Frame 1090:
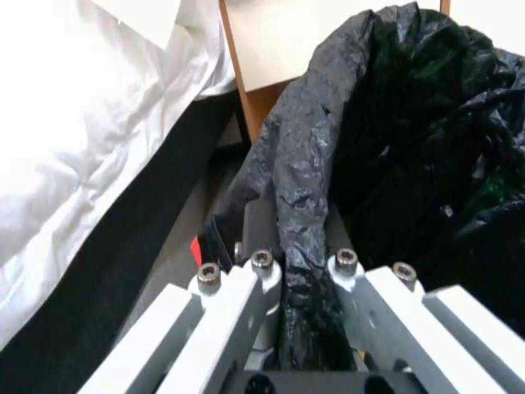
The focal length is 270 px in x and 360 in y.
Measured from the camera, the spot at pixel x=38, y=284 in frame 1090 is 20.5 centimeters away.
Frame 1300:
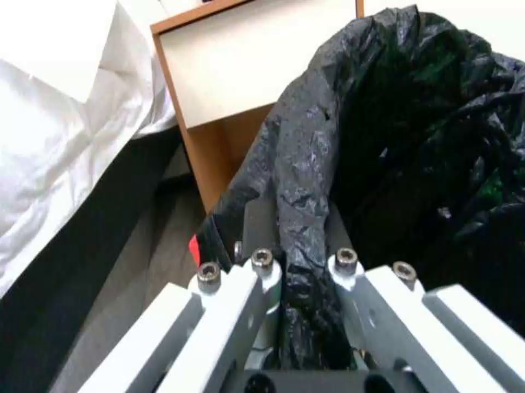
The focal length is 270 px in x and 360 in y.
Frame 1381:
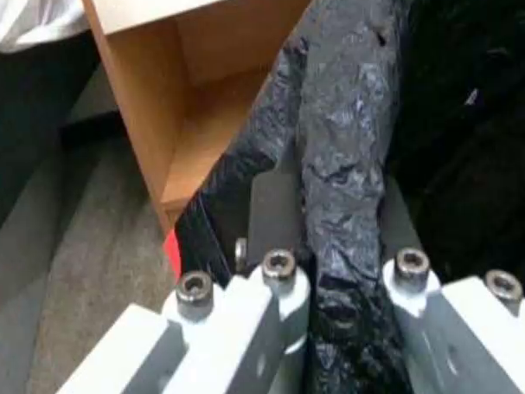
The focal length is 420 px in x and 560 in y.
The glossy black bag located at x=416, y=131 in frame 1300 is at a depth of 18.1 centimeters.
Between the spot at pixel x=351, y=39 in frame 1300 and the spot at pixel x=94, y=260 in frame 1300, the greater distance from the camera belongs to the spot at pixel x=94, y=260 in frame 1300.
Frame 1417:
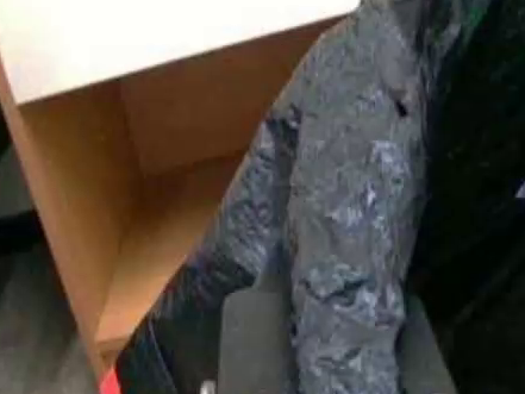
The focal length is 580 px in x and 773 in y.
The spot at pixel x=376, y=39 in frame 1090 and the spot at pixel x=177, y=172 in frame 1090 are 37.9 centimeters apart.
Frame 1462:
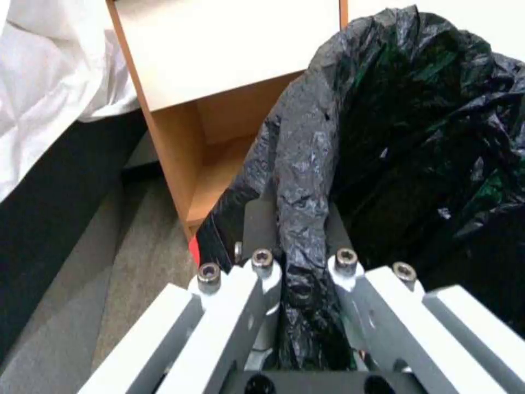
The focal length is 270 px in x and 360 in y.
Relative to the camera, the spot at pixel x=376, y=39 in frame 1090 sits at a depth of 15.5 centimeters.
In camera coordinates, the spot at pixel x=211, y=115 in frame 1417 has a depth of 87.1 centimeters.
